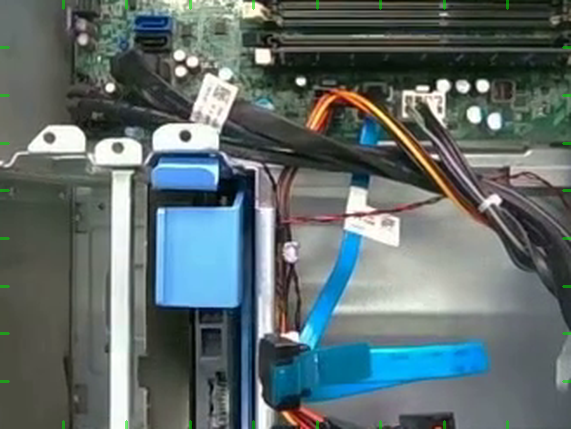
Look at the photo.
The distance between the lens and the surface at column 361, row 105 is 28.0 cm.
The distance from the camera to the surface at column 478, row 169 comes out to 32.5 cm.
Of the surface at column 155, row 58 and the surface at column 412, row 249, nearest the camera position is the surface at column 155, row 58.
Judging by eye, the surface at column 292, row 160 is 26.5 cm from the camera.
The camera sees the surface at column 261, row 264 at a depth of 19.2 cm.
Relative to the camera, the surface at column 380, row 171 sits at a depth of 26.9 cm.
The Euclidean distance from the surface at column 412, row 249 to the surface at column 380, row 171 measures 8.1 cm.
